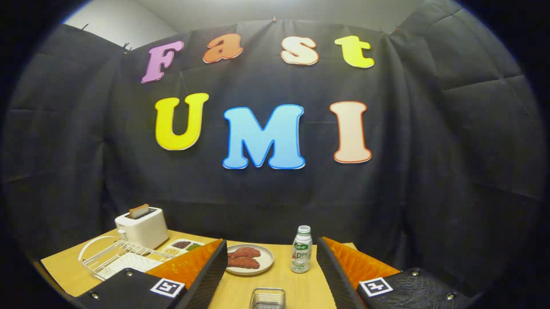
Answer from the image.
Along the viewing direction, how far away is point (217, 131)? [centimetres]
80.1 centimetres

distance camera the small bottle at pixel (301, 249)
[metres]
0.469 metres

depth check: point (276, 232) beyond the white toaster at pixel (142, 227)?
yes

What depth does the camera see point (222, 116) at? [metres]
0.803 metres

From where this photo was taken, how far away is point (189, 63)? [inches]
32.9 inches

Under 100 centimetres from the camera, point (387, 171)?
yes

